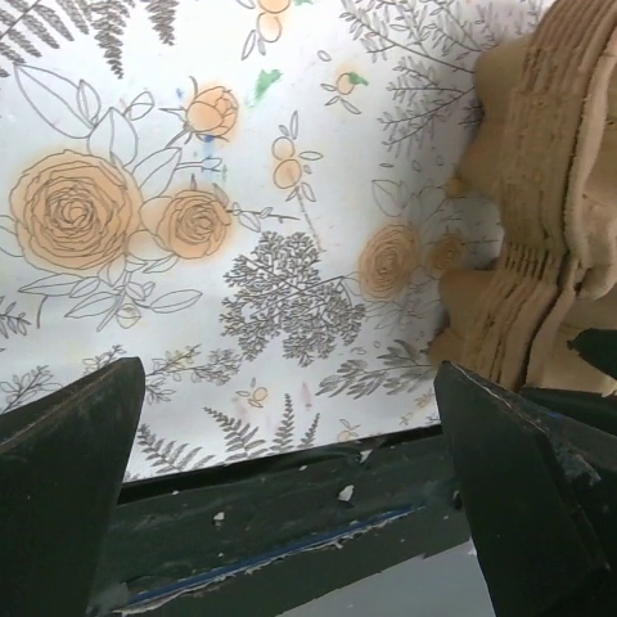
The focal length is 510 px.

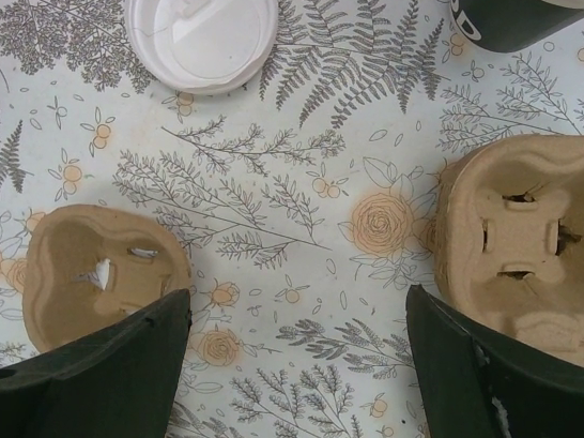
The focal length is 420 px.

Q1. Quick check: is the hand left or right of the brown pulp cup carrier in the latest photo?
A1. right

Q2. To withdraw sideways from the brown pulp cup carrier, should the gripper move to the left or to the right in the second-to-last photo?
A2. left

